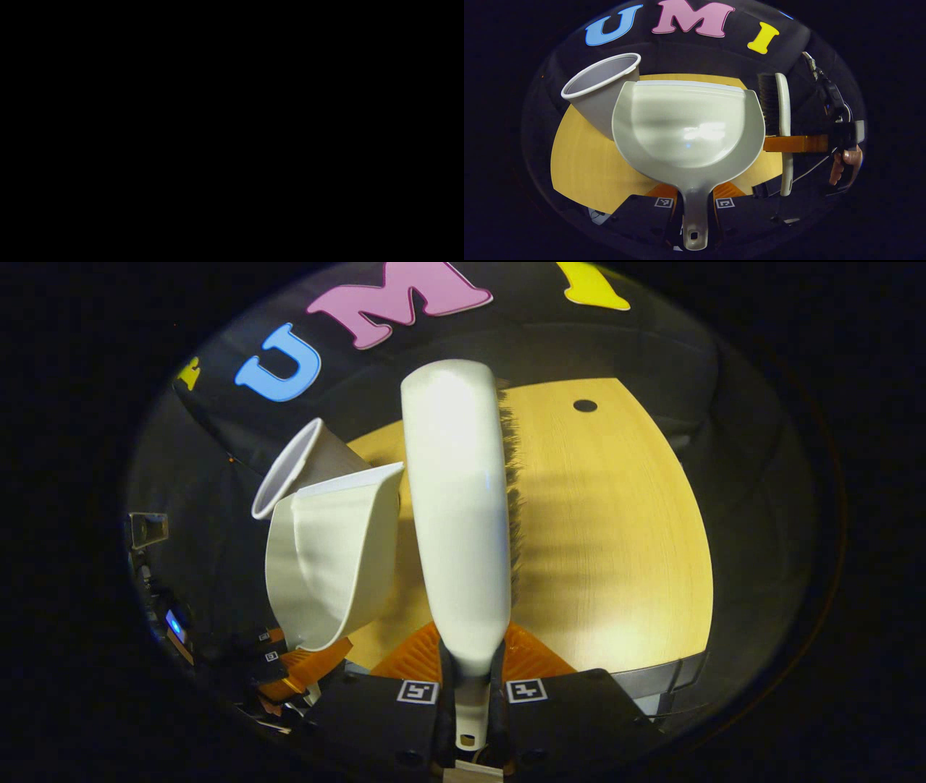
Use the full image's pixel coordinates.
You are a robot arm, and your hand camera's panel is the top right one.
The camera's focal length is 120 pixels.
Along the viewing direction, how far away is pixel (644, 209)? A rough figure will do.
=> Its depth is about 2 in.
